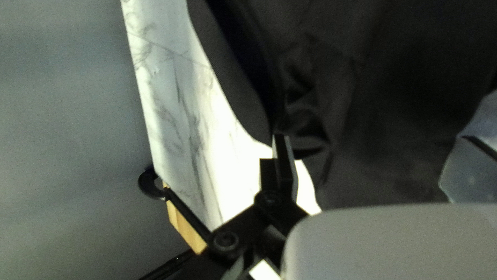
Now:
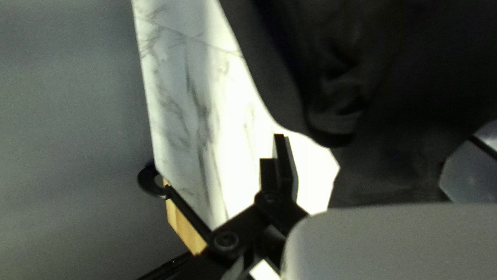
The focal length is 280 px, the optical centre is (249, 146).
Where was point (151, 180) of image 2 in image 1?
[151, 183]
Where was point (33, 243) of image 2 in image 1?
[43, 247]
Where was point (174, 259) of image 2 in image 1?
[177, 256]
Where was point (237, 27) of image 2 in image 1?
[212, 55]
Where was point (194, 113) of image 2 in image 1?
[186, 122]
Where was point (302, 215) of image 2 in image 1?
on the gripper
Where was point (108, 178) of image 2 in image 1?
[110, 183]
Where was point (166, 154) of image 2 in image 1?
[163, 159]
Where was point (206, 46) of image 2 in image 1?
[192, 63]
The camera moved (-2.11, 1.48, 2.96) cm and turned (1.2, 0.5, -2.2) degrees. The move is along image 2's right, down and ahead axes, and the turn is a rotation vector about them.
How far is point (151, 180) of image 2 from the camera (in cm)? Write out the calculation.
In image 1: (151, 183)
Lens distortion: small
With the camera's turn undone = (151, 183) rotated by (-1.2, -0.5, 2.2) degrees = (146, 185)
Parallax in x = 146 − 151 = -5 px, too small to triangulate
Estimated depth ≈ 59.3 cm
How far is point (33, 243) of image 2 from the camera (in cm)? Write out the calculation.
In image 1: (43, 247)
Lens distortion: small
With the camera's turn undone = (43, 247) rotated by (-1.2, -0.5, 2.2) degrees = (34, 246)
Parallax in y = 246 − 243 = 3 px, too small to triangulate
Estimated depth ≈ 54.8 cm
